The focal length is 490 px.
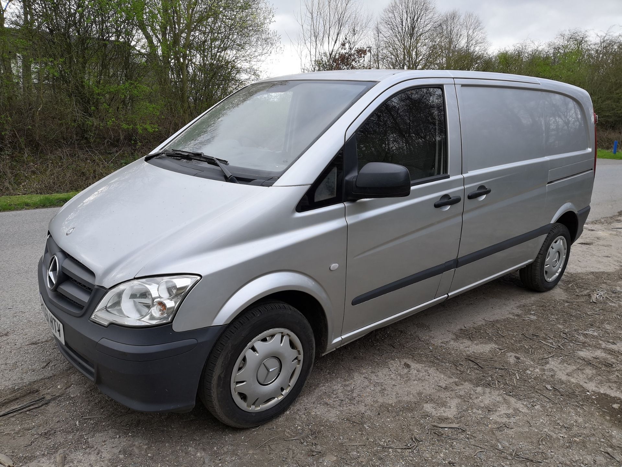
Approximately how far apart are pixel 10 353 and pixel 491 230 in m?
3.41

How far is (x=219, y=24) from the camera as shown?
13852 millimetres

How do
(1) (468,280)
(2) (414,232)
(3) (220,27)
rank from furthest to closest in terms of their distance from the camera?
(3) (220,27)
(1) (468,280)
(2) (414,232)

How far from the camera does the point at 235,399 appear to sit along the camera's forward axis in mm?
2418

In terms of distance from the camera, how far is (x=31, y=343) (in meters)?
3.27

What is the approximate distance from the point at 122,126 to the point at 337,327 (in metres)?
11.5

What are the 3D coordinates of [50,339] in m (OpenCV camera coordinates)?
(-1.76, 0.71, 3.32)

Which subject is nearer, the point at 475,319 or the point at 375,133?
the point at 375,133

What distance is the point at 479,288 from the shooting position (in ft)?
15.6

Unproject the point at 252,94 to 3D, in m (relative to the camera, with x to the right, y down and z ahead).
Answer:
(-0.42, -1.01, 3.59)

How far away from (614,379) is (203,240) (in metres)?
2.75

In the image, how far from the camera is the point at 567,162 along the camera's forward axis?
432 centimetres

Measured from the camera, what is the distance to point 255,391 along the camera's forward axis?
8.16 feet

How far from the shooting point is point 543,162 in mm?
4031

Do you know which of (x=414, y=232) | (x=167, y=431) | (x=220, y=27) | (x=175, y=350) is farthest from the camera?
(x=220, y=27)

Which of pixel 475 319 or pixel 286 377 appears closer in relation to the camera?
pixel 286 377

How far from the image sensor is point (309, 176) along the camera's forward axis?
2.56 metres

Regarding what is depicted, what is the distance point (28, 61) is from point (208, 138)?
10052mm

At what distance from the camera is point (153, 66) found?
42.7 feet

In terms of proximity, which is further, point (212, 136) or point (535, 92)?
point (535, 92)

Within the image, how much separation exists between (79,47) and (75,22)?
53cm

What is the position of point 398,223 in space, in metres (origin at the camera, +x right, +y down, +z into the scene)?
(0.52, -0.06, 2.94)

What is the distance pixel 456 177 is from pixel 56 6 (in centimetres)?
1122
